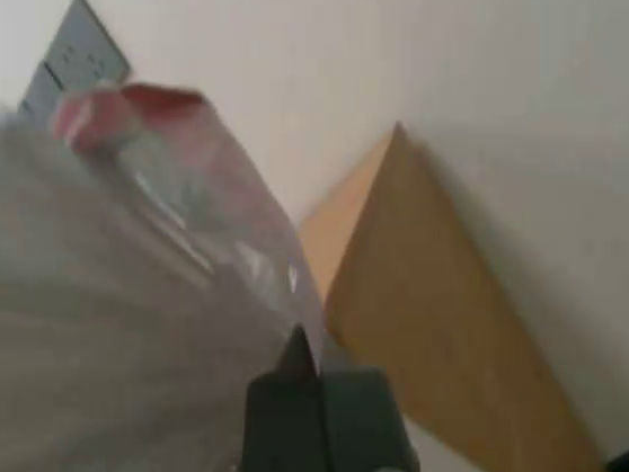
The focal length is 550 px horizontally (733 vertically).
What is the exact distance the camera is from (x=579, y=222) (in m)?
0.59

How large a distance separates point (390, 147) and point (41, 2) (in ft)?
1.47

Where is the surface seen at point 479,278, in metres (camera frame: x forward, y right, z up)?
(0.575, 0.167, -0.034)

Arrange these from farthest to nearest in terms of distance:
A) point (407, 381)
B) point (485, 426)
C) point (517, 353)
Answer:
point (517, 353), point (485, 426), point (407, 381)

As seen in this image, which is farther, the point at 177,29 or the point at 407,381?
the point at 177,29

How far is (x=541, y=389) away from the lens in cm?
58.3

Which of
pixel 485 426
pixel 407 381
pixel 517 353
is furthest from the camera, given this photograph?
pixel 517 353

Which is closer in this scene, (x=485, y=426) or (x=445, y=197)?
(x=485, y=426)

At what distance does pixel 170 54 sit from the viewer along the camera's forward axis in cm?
64.6

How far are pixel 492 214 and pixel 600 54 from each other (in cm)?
14.8

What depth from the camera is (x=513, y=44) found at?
1.835ft

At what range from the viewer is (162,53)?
647 millimetres

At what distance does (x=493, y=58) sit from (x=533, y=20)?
0.136ft

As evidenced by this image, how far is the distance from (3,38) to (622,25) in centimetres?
69.3

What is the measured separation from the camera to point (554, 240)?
60.5 centimetres

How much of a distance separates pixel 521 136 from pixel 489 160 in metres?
0.03

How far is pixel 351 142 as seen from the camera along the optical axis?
62.5 centimetres

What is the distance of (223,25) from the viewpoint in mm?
622

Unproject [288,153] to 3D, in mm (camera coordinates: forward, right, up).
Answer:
(646, -32, 70)

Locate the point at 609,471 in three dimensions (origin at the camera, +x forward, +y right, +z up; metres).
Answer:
(0.661, 0.348, -0.210)

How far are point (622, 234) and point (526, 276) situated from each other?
95 mm

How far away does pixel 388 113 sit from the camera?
23.84 inches

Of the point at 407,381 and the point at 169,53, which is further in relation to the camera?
the point at 169,53
